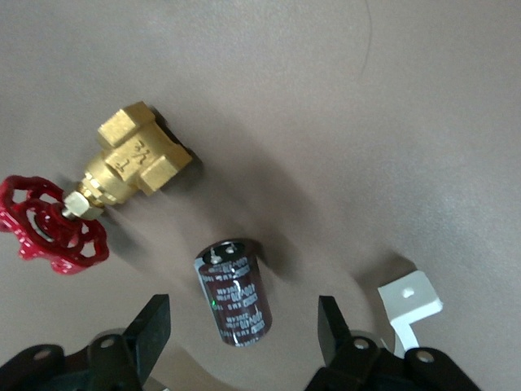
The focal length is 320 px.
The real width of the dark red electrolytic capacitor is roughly 2.8 cm.
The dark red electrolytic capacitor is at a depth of 14.7 cm.
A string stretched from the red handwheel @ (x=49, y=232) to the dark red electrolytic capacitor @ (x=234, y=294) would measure 8.4 cm.
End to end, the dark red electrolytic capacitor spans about 5.3 cm.
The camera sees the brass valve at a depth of 13.1 cm.
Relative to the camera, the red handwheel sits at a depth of 13.1 cm.
